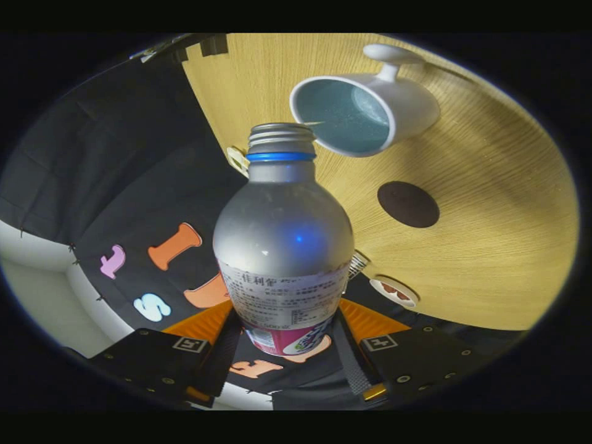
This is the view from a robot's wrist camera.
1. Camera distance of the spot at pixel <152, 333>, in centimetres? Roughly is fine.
6 centimetres
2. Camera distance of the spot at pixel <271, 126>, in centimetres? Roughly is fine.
7 centimetres
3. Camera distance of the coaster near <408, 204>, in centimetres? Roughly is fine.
22 centimetres
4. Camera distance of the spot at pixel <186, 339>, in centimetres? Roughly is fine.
7 centimetres
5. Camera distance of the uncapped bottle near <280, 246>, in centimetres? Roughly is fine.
7 centimetres
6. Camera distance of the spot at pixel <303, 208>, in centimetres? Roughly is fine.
8 centimetres
